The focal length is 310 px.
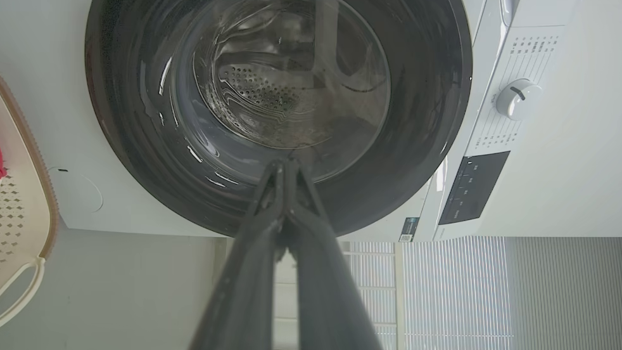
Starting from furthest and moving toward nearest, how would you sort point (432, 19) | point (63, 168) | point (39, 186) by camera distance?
point (63, 168), point (39, 186), point (432, 19)

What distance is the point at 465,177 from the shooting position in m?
0.55

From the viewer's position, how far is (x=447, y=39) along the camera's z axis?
358 millimetres

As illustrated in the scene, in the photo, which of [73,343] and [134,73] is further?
[73,343]

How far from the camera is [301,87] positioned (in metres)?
0.48

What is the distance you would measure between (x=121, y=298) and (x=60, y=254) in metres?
0.30

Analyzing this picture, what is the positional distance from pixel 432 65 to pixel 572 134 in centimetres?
32.8

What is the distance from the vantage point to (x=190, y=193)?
495 millimetres

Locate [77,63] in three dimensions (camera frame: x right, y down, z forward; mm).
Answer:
(-332, -157, 406)

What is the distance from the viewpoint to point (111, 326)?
0.84 meters

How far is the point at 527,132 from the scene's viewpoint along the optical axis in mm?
515

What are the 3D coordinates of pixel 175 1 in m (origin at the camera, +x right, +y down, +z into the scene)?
(-0.159, -0.203, 0.340)

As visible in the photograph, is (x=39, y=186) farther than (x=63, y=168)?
No

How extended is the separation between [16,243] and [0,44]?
0.949 ft

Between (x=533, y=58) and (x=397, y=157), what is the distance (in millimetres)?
222

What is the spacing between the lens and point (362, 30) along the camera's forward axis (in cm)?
40.0

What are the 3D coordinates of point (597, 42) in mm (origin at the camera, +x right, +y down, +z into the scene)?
(404, -186, 430)

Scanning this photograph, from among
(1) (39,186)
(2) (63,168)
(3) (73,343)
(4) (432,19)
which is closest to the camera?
(4) (432,19)

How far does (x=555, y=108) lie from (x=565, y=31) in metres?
0.14

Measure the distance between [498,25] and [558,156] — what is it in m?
0.30

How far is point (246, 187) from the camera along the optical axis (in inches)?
20.12

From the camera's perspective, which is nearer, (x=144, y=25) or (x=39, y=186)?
(x=144, y=25)

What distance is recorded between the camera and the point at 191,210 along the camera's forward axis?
19.98 inches
